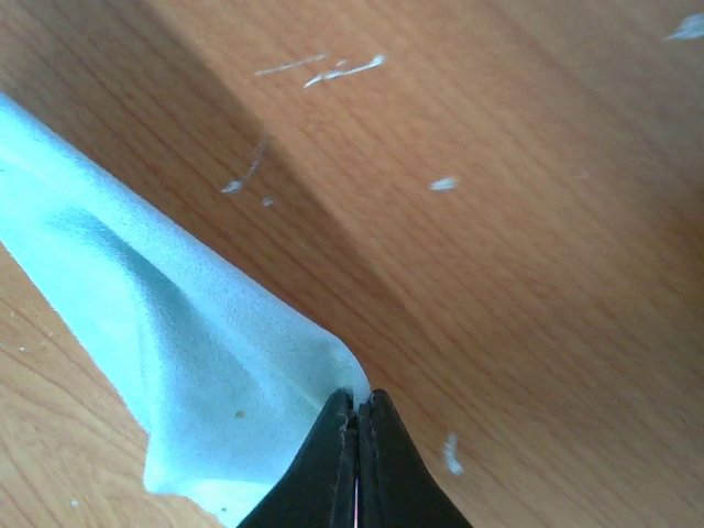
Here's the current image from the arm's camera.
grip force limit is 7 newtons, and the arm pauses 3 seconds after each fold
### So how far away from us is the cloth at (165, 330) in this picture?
Approximately 9.8 centimeters.

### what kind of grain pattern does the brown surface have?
wood

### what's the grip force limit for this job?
7 newtons

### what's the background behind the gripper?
a brown surface with scuff marks

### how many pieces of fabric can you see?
there's one piece of fabric.

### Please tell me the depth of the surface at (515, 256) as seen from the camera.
Approximately 10.7 centimeters.

